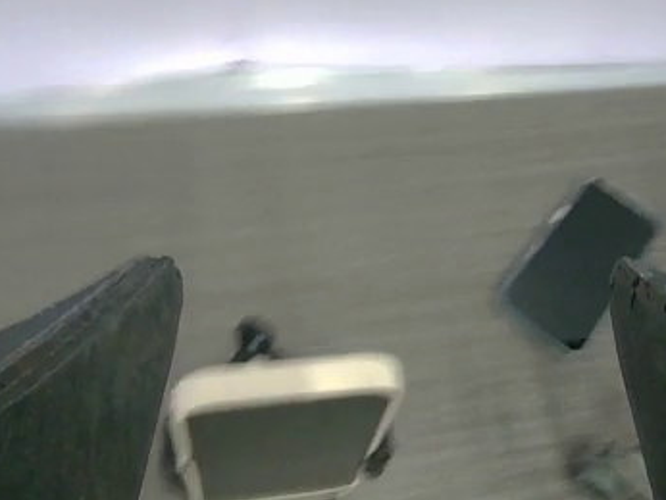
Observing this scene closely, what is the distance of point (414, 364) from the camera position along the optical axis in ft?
1.761

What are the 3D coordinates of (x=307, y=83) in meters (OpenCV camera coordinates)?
(-0.022, -0.143, 0.644)

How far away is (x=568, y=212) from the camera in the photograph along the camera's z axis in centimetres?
58.8

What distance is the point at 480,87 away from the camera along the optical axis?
0.652m

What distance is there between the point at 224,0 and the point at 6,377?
1.729 feet

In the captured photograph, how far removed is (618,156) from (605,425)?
0.759 ft

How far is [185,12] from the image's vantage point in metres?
0.582

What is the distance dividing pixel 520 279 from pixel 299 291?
16.5cm

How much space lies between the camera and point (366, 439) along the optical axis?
302 millimetres

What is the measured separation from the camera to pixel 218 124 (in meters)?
0.614

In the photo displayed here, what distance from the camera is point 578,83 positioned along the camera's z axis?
659 millimetres

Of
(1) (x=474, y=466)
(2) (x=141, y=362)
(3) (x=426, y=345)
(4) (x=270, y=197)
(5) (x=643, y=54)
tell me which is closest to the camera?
(2) (x=141, y=362)

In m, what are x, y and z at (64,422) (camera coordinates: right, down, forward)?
(-0.035, 0.022, 0.104)

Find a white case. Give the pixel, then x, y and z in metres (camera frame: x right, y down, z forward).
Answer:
[285,431], at (-0.016, 0.063, 0.275)

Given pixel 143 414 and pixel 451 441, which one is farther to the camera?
pixel 451 441

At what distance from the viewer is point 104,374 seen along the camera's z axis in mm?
116

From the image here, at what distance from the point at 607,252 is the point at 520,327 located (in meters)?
0.096

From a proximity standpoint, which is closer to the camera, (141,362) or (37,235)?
(141,362)
